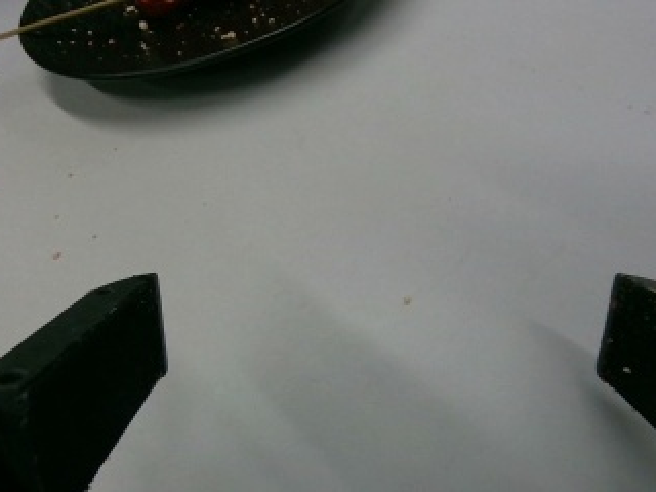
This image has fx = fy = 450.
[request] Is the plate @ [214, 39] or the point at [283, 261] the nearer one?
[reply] the point at [283, 261]
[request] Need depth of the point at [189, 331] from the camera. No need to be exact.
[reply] 5 inches
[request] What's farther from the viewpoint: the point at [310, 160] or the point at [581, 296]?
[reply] the point at [310, 160]
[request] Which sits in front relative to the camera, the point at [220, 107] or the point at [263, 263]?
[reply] the point at [263, 263]
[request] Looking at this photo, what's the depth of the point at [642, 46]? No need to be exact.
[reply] 6 inches
